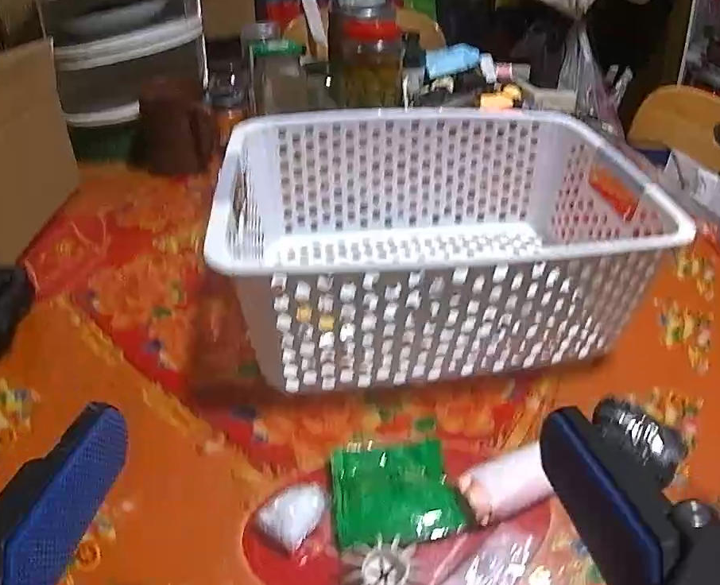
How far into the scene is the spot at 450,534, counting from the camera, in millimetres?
Somewhere near 243mm.
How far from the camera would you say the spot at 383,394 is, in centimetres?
Around 33.5cm.
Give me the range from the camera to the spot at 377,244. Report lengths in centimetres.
44.9cm, roughly.
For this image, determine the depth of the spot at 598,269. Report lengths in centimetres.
It's 26.5cm away.
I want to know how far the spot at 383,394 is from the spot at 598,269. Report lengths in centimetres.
About 16.6cm apart.
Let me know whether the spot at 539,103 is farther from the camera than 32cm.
Yes
